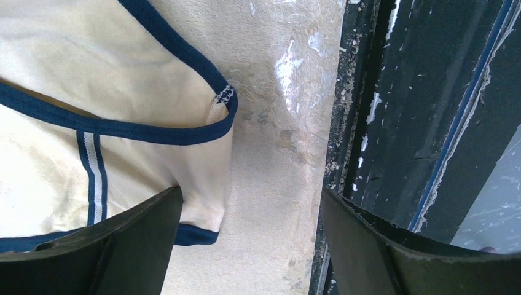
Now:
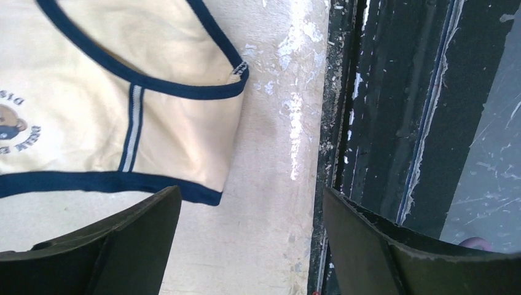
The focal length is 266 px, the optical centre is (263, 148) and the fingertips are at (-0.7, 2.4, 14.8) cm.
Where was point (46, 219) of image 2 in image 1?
out of view
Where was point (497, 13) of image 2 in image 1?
out of view
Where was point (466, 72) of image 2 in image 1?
[509, 83]
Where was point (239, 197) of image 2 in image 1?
[231, 234]
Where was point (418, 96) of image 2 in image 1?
[446, 113]
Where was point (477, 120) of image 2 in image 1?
[511, 134]
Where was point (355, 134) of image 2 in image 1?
[367, 160]
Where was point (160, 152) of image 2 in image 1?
[136, 199]
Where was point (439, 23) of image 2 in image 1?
[488, 23]
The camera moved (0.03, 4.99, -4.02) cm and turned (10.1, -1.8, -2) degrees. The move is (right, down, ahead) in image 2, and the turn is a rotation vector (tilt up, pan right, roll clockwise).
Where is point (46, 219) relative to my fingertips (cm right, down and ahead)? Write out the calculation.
Same point in image 1: out of view, so can't triangulate
Depth ≈ 18.6 cm
Right of the camera ≈ -15.4 cm
Down from the camera ≈ 5.0 cm
From the fingertips = (right, down, depth) - fingertips = (-15.4, 5.0, 18.6) - (-0.7, 2.4, 14.8) = (-14.7, 2.6, 3.8) cm
Between the fingers? no
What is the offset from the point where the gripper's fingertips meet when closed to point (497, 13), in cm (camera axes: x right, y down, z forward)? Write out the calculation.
Same point in image 1: out of view, so can't triangulate
Depth ≈ 18.0 cm
Right of the camera ≈ 16.0 cm
Down from the camera ≈ -9.2 cm
From the fingertips = (right, down, depth) - fingertips = (16.0, -9.2, 18.0) - (-0.7, 2.4, 14.8) = (16.7, -11.6, 3.2) cm
Between the fingers? no
